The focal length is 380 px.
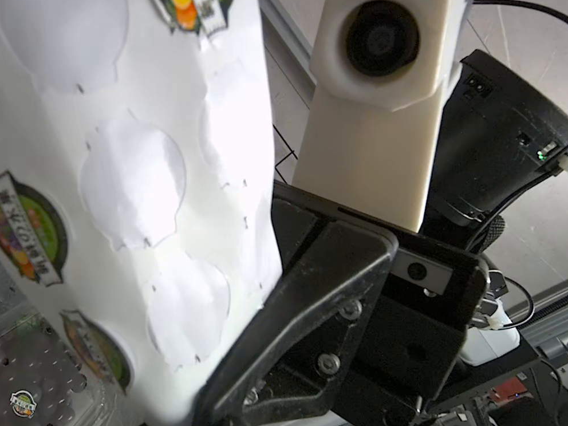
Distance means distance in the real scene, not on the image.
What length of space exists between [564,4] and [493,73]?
624 millimetres

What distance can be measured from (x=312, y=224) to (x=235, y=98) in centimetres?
7.6

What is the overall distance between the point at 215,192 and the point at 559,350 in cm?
89.7

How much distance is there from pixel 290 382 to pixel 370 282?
0.04 meters

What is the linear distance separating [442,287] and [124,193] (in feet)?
0.41

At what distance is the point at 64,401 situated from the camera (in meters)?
0.34

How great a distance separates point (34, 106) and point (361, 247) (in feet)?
0.34

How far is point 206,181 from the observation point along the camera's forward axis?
0.06m

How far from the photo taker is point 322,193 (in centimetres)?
15.3

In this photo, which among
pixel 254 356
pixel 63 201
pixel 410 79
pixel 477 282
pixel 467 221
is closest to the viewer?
pixel 63 201

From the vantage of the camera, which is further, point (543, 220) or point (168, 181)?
point (543, 220)

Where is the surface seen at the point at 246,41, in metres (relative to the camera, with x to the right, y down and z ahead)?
(-0.006, -0.025, 0.062)

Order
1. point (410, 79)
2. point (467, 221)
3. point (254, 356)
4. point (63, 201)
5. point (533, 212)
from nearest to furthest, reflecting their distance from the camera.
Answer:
1. point (63, 201)
2. point (254, 356)
3. point (410, 79)
4. point (467, 221)
5. point (533, 212)

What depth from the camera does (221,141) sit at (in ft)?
0.21

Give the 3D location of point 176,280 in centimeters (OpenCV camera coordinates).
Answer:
(-1.9, 1.1, 6.5)

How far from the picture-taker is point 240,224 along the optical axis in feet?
0.24

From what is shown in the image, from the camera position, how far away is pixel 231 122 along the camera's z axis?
64 millimetres

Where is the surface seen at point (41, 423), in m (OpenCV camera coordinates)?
(-0.220, 0.182, 0.303)

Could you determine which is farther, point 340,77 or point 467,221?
point 467,221

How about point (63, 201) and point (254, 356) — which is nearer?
point (63, 201)

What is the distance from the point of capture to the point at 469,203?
21.0 cm

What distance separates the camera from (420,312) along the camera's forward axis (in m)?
0.15

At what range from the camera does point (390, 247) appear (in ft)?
0.43
